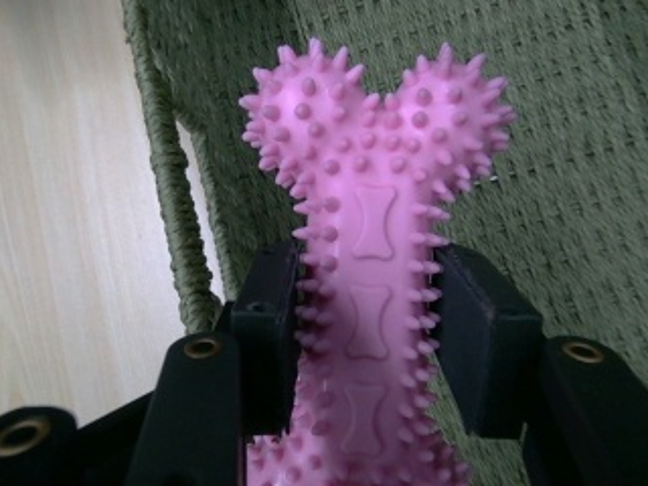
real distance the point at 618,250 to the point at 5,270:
36.4 centimetres
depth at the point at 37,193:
28.6 centimetres
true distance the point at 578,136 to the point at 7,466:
27.4 centimetres
